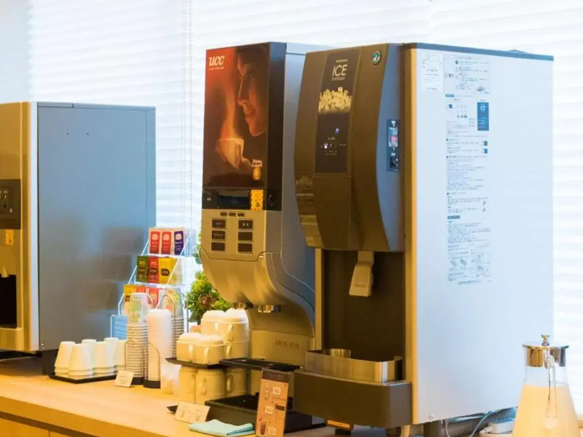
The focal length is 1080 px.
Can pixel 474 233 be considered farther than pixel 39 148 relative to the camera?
No

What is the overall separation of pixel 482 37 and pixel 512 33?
96mm

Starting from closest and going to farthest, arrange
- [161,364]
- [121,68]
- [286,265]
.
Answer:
[286,265], [161,364], [121,68]

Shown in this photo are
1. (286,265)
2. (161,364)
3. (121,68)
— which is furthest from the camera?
(121,68)

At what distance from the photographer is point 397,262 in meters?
2.24

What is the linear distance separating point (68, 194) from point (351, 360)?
147 centimetres

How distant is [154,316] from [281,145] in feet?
2.78

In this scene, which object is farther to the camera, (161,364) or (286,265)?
(161,364)

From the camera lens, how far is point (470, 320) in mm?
2284

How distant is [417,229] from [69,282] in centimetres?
158

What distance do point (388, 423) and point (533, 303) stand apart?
0.51 meters

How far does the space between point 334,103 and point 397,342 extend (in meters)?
0.51

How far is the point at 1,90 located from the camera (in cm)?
431

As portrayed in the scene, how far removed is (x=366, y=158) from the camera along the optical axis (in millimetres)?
2162

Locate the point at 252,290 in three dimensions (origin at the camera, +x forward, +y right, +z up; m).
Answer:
(2.59, -0.09, -0.17)

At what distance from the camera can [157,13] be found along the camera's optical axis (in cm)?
390

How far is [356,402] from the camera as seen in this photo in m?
2.18

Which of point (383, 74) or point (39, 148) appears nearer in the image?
point (383, 74)

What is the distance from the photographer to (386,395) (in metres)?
2.14

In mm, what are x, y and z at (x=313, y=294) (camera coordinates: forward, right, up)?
(2601, 53, -184)

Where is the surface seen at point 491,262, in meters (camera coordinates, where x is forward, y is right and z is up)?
(2.33, 0.43, -0.09)

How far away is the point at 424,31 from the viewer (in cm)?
299

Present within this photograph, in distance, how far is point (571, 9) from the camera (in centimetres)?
263
